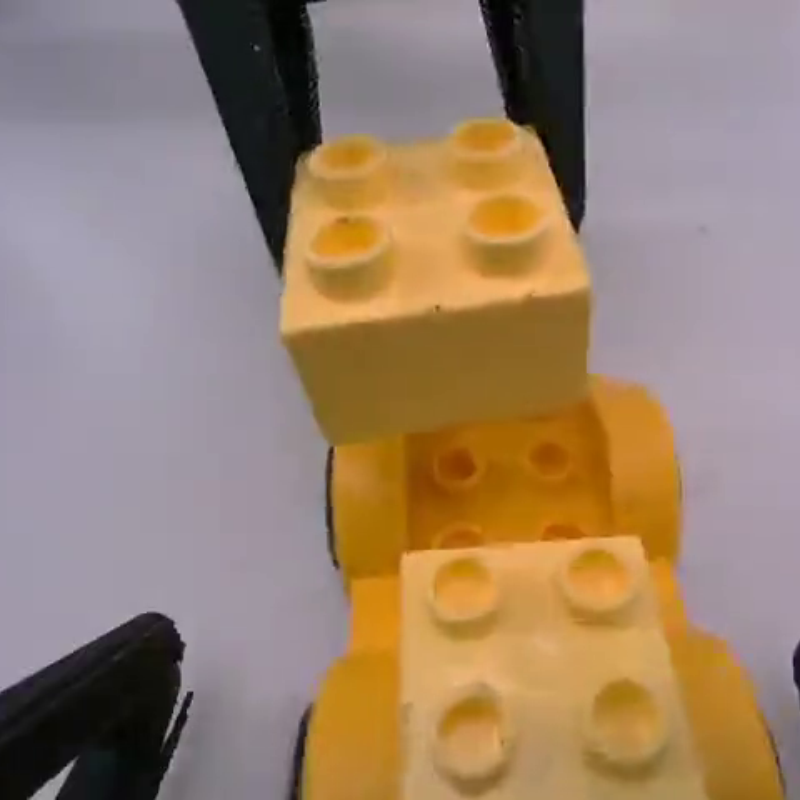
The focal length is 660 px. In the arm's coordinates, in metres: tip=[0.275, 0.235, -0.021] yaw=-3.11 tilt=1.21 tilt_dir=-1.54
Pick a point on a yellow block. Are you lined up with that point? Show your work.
Yellow block: at (437, 304)
Spot straight below the gripper: (493, 647)
Offset right in the image ≈ -0.006 m
Offset up in the image ≈ 0.013 m
Image right, in the arm's axes = (cos(yaw), sin(yaw)) = (cos(-3.11), sin(-3.11)) = (-1.000, -0.032)
Image up, in the arm's axes = (-sin(yaw), cos(yaw)) = (0.032, -1.000)
Move = offset right × image right + offset up × image up = -0.006 × (-1.000, -0.032) + 0.013 × (0.032, -1.000) = (0.006, -0.013) m
Goal = tip + move = (0.275, 0.235) + (0.006, -0.013) = (0.281, 0.222) m
Length of the move = √(0.006² + (-0.013)²) = 0.014 m
Lined up (within 0.02 m)? 0.014 < 0.02, so yes
